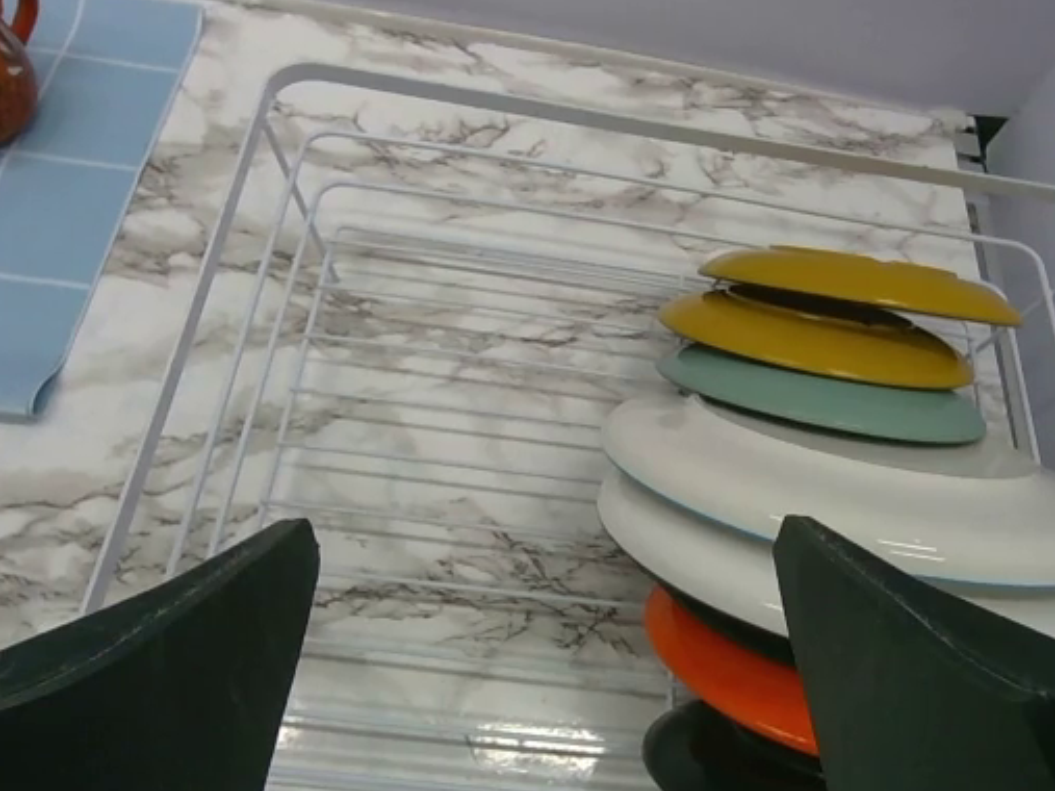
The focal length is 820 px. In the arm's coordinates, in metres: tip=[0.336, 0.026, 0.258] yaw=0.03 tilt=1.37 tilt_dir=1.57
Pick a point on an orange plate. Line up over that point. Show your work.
Orange plate: pixel (752, 690)
Spot straight below the gripper: (488, 733)
Error right in the image ~ 0.084 m
Error up in the image ~ -0.002 m
Image right, in the arm's axes = (cos(yaw), sin(yaw)) = (cos(0.03), sin(0.03)) = (1.000, 0.030)
Image up, in the arm's axes = (-sin(yaw), cos(yaw)) = (-0.030, 1.000)
Move = error right * image right + error up * image up = 0.084 * (1.000, 0.030) + (-0.002) * (-0.030, 1.000) = (0.084, 0.001) m
Goal = tip + move = (0.336, 0.026) + (0.084, 0.001) = (0.420, 0.027) m
Distance to move = sqrt(0.084**2 + 0.001**2) = 0.084 m
Lined up before moving (within 0.02 m)? 0.084 >= 0.02, so no
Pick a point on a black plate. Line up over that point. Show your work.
Black plate: pixel (752, 789)
Spot straight below the gripper: (488, 733)
Error right in the image ~ 0.082 m
Error up in the image ~ -0.032 m
Image right, in the arm's axes = (cos(yaw), sin(yaw)) = (cos(0.03), sin(0.03)) = (1.000, 0.030)
Image up, in the arm's axes = (-sin(yaw), cos(yaw)) = (-0.030, 1.000)
Move = error right * image right + error up * image up = 0.082 * (1.000, 0.030) + (-0.032) * (-0.030, 1.000) = (0.083, -0.030) m
Goal = tip + move = (0.336, 0.026) + (0.083, -0.030) = (0.419, -0.004) m
Distance to move = sqrt(0.083**2 + (-0.030)**2) = 0.088 m
Lined up before moving (within 0.02 m)? 0.088 >= 0.02, so no
